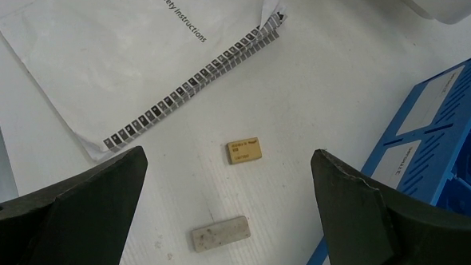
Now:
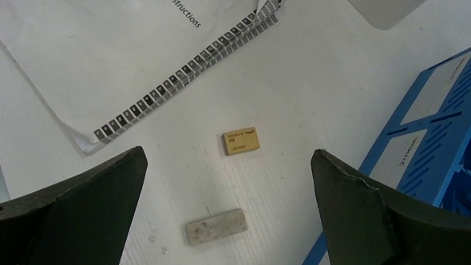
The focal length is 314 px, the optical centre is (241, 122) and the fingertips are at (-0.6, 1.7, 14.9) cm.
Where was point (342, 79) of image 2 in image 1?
[340, 92]
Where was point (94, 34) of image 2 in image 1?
[104, 48]
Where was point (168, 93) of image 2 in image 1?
[175, 104]
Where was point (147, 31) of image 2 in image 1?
[155, 45]
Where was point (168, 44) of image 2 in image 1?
[174, 57]
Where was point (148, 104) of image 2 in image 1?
[155, 114]
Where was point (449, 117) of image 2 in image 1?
[442, 129]
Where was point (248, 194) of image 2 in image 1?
[251, 201]
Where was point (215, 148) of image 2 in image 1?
[219, 157]
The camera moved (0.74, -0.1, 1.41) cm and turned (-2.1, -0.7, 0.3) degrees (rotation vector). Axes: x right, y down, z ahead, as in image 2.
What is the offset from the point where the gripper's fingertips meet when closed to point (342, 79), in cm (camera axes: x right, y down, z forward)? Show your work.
Match in image 1: (340, 92)
Lens distortion: small
Corrected for the turn = (340, 92) rotated by (2.1, 0.7, -0.3) degrees = (344, 80)
Parallax in x = 344 - 342 = 2 px, too small to triangulate
Depth ≈ 35.6 cm
Right of the camera ≈ 11.6 cm
Down from the camera ≈ -4.9 cm
From the fingertips = (right, down, depth) - fingertips = (11.6, -4.9, 35.6) - (-0.6, 1.7, 14.9) = (12.2, -6.6, 20.7) cm
Is that point where the fingertips would close? no
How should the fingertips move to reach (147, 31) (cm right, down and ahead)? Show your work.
Match in image 1: (155, 45)
Lens distortion: small
Corrected for the turn = (155, 45) rotated by (2.1, 0.7, -0.3) degrees = (158, 33)
Parallax in x = 158 - 147 = 11 px
Pixels from centre = 158 - 241 = -83 px
Depth = (focal length * move right - pixels from centre * move ahead) / parallax = (314 * 0.74 - (-83) * 1.41) / 11 = (232.36 - (-117.03)) / 11 = 349.39 / 11 = 31.8 cm
Right of the camera = (x - centre x) * depth / focal length = (147 - 241) * 31.8 / 314 = -9.5 cm
Down from the camera = (y - centre y) * depth / focal length = (31 - 122) * 31.8 / 314 = -9.2 cm
From the fingertips = (right, down, depth) - fingertips = (-9.5, -9.2, 31.8) - (-0.6, 1.7, 14.9) = (-8.9, -10.9, 16.9) cm
Is that point where the fingertips would close? no
